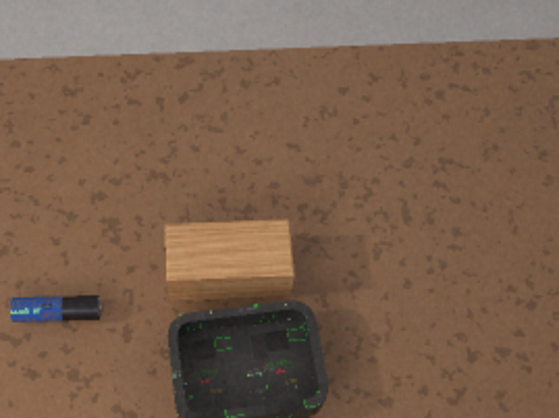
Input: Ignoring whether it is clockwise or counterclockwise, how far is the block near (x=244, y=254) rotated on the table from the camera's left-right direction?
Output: Approximately 5 deg.
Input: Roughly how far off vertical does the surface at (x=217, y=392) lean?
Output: Approximately 90 deg.
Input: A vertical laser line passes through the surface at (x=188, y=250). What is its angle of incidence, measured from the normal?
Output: Approximately 0 deg.
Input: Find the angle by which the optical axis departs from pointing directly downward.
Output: Approximately 28 deg.
